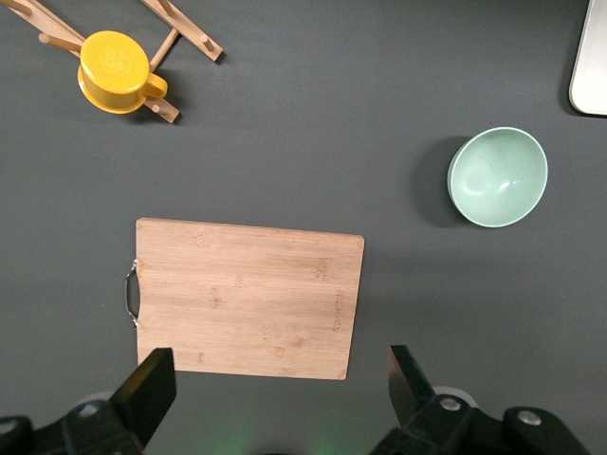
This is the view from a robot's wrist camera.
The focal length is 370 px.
In this image, the depth of the point at (330, 62) is roughly 50.2 centimeters.
By my estimate, the point at (438, 36) is 50.1 centimeters from the camera.
For the point at (125, 345) versus the point at (167, 107), the deeper object is the point at (125, 345).
